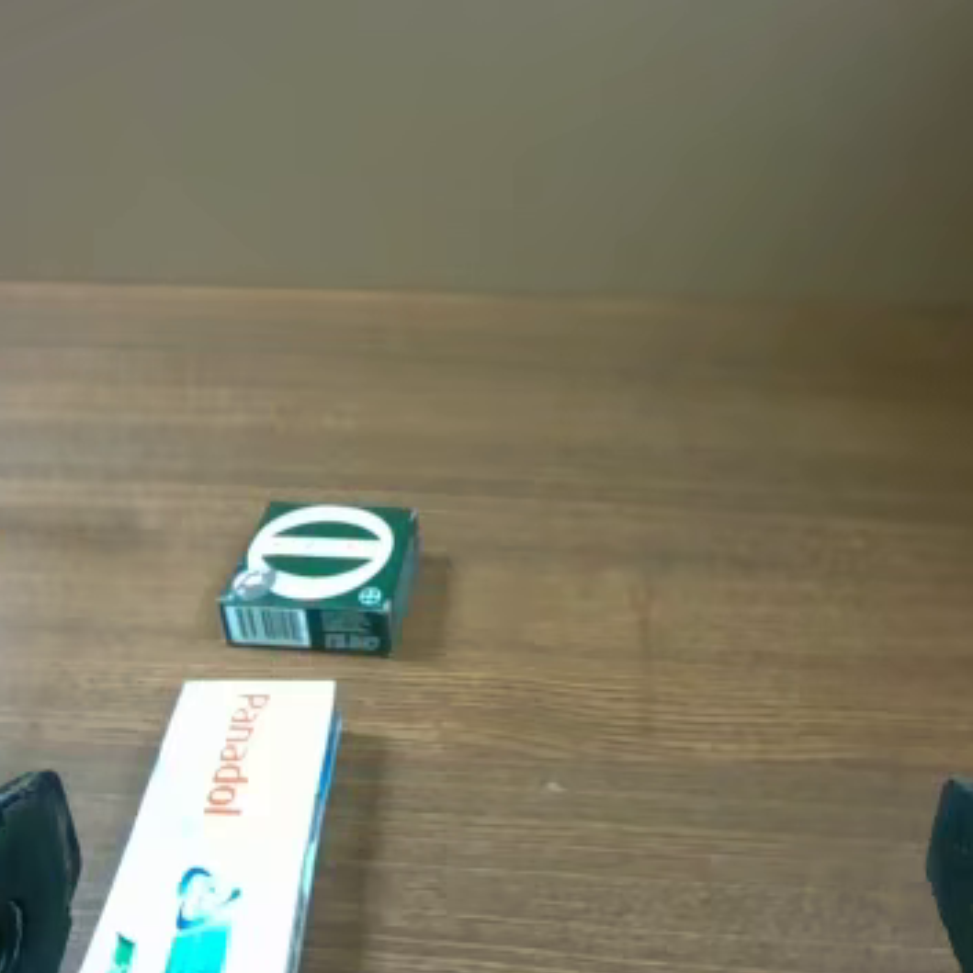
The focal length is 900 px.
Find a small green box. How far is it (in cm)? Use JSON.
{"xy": [321, 577], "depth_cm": 33.5}
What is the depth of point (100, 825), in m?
0.277
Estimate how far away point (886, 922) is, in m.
0.259
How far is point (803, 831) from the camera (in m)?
0.283
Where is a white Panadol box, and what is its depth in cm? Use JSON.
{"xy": [219, 839], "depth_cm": 24.5}
